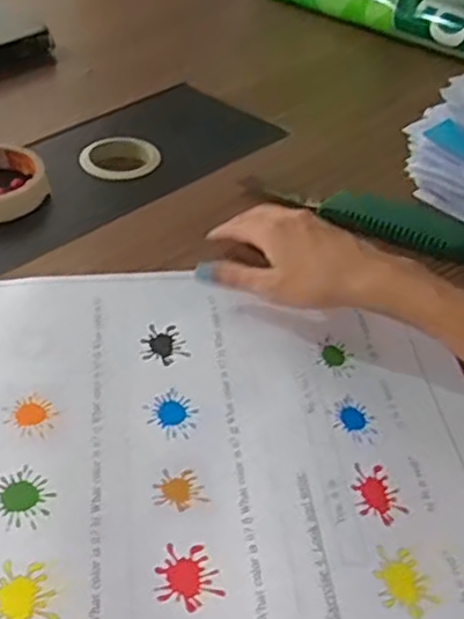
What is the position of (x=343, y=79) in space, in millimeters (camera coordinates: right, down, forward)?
(107, -225, 792)

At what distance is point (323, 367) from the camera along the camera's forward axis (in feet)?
1.558

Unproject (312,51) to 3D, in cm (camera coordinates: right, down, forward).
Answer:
(7.9, -25.9, 81.1)

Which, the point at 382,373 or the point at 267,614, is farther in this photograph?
the point at 382,373

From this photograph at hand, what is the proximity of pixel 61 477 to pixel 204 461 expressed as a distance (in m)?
0.081

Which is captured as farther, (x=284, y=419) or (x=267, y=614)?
(x=284, y=419)

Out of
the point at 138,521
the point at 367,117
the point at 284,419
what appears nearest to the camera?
the point at 138,521

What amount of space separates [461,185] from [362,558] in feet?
1.087

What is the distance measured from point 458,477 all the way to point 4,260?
41.8cm

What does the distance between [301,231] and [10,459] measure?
0.223m

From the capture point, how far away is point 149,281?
526 millimetres

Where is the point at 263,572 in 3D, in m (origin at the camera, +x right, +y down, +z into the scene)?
(0.016, 0.131, 0.358)

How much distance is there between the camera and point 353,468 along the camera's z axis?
412 mm

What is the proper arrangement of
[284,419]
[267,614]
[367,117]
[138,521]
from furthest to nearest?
[367,117] > [284,419] > [138,521] > [267,614]

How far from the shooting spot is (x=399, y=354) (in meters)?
0.489

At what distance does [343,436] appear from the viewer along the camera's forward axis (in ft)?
1.410

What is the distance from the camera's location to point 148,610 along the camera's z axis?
0.339 meters

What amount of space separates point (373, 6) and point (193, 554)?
0.688 metres

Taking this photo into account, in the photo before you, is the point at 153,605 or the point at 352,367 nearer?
the point at 153,605

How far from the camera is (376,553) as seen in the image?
370 millimetres

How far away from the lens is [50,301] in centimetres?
50.3

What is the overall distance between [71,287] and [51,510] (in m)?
0.190

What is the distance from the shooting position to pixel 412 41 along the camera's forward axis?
2.789ft
